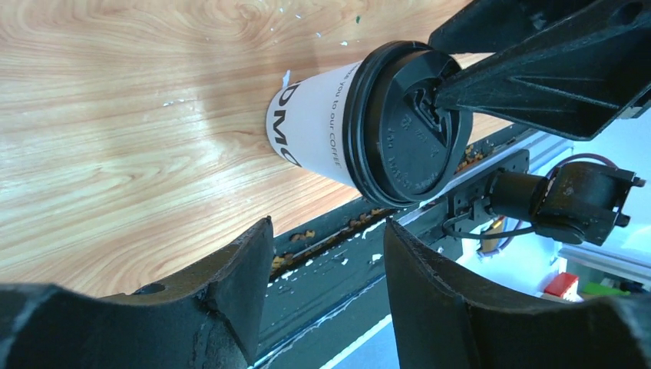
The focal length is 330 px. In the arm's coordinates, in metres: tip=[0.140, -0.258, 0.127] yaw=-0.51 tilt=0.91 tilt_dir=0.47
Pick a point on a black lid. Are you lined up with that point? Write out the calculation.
Black lid: at (408, 138)
Going straight down, the gripper lands at: (233, 187)
Offset right in the image ≈ 0.046 m
Offset up in the image ≈ 0.038 m
Image right, in the arm's axes = (cos(yaw), sin(yaw)) = (cos(-0.51), sin(-0.51)) = (0.873, -0.488)
Image up, in the arm's axes = (-sin(yaw), cos(yaw)) = (0.488, 0.873)
Move = offset right · image right + offset up · image up = 0.046 · (0.873, -0.488) + 0.038 · (0.488, 0.873) = (0.059, 0.011) m
New position = tip + move = (0.140, -0.258) + (0.059, 0.011) = (0.199, -0.247) m
Distance to move = √(0.059² + 0.011²) = 0.060 m
Lined up (within 0.02 m)? 0.060 ≥ 0.02, so no
